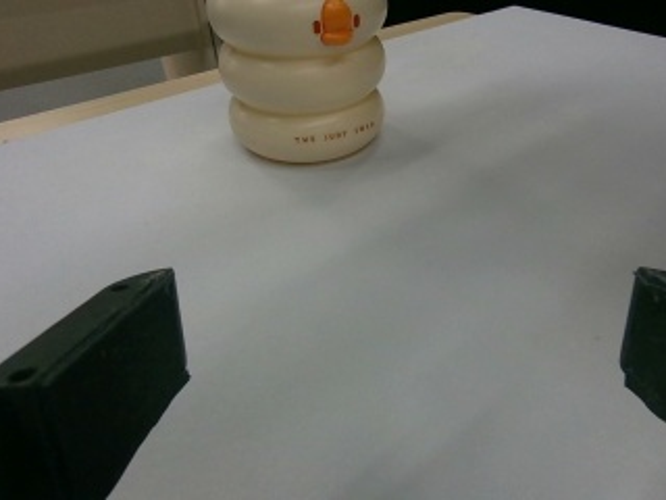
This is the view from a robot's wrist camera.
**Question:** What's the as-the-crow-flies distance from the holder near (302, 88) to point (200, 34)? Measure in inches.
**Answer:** 62.0 inches

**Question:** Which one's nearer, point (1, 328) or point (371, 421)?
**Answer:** point (371, 421)

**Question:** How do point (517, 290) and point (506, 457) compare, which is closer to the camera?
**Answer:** point (506, 457)

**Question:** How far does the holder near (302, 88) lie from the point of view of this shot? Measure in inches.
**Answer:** 10.0 inches

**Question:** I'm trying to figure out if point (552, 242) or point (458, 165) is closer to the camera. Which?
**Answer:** point (552, 242)

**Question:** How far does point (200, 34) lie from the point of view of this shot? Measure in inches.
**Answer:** 63.3 inches

